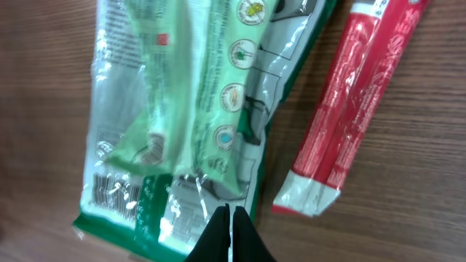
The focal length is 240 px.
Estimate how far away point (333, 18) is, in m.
0.12
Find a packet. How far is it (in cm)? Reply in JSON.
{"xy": [382, 19], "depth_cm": 10.2}
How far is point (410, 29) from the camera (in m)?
0.10
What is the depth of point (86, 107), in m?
0.19
